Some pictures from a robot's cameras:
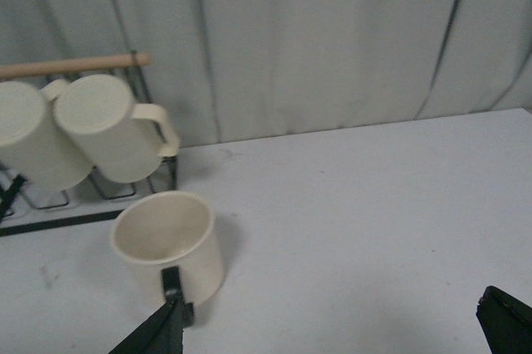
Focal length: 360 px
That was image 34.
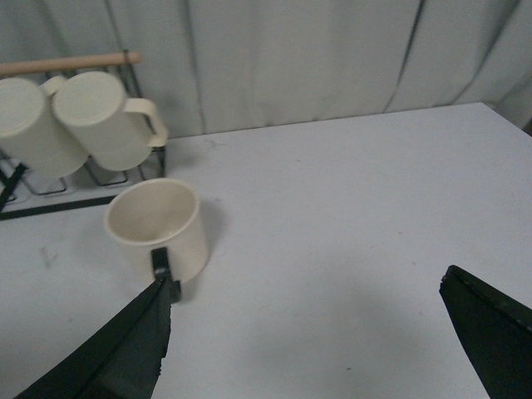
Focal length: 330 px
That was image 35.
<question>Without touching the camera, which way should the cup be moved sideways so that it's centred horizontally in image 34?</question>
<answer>right</answer>
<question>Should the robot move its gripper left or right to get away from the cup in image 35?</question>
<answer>right</answer>
